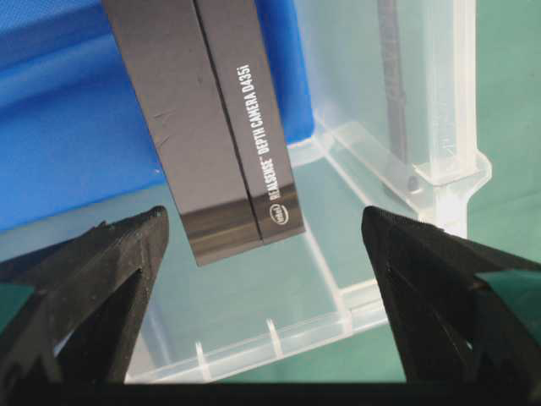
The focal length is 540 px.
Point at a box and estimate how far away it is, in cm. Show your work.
Position in the image: (221, 118)
Edges: (150, 133), (275, 92)
Size in pixels = sqrt((275 - 150)^2 + (133 - 92)^2) = 132 px
Actual size ≈ 5.2 cm
Distance = focal length * actual size / size in pixels = 540 * 5.2 / 132 = 21.3 cm
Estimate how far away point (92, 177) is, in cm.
30.4
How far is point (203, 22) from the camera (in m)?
0.195
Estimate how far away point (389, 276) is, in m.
0.143
